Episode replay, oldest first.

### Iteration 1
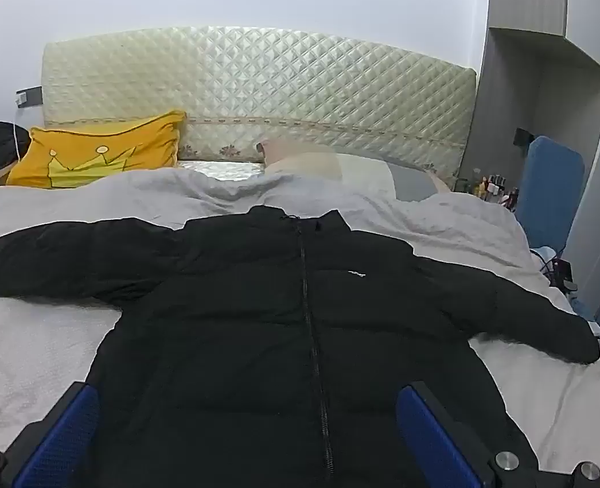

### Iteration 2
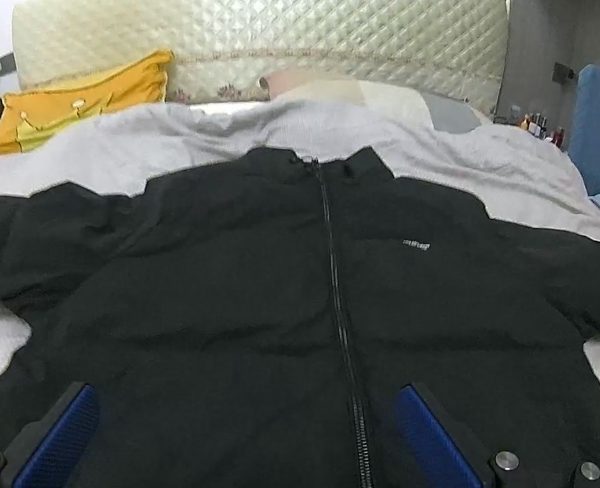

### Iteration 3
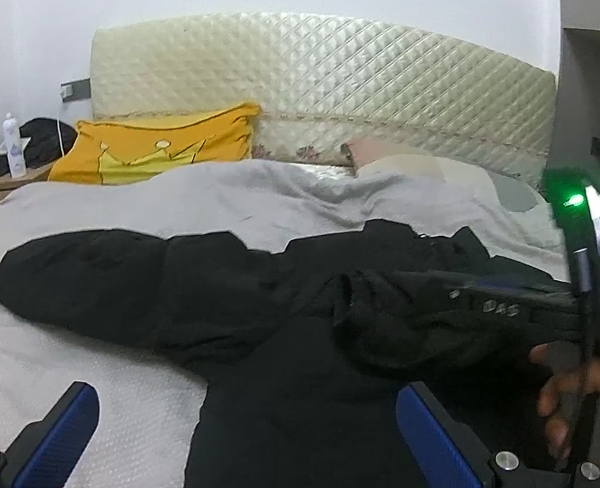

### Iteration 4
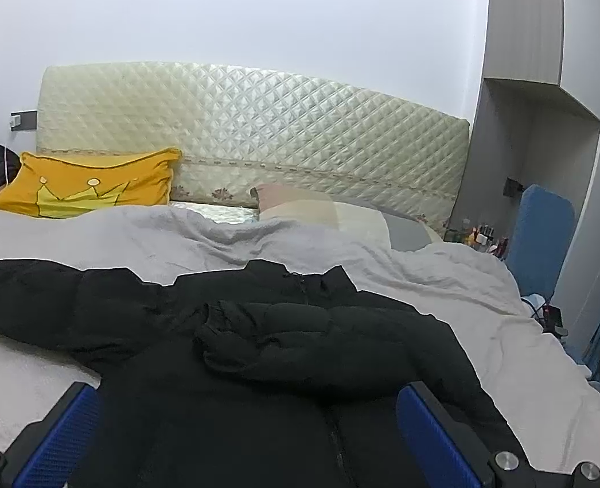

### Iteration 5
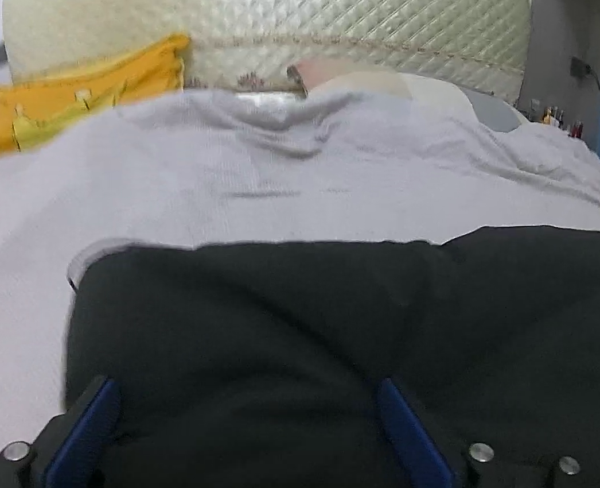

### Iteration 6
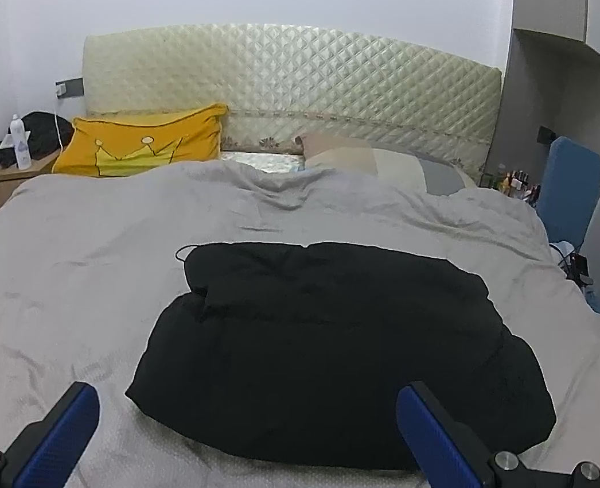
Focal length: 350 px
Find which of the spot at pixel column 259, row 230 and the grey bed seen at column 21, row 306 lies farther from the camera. spot at pixel column 259, row 230
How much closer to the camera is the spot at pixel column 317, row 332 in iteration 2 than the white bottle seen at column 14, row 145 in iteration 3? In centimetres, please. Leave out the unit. 54.9
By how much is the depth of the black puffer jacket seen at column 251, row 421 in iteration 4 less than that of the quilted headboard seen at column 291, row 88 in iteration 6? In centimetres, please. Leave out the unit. 89.7
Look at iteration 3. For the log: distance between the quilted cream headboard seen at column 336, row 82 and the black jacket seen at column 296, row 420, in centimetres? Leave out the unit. 103.8
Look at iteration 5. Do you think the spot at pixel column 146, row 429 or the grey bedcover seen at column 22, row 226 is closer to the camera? spot at pixel column 146, row 429
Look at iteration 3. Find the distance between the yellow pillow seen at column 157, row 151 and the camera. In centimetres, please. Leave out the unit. 90.6
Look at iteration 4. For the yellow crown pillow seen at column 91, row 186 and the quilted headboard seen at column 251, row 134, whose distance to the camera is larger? quilted headboard
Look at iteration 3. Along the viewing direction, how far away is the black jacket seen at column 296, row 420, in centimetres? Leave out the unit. 24.1
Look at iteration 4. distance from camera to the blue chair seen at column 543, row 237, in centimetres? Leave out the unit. 106.7
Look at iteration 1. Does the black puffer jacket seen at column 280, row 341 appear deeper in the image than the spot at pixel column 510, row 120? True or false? False
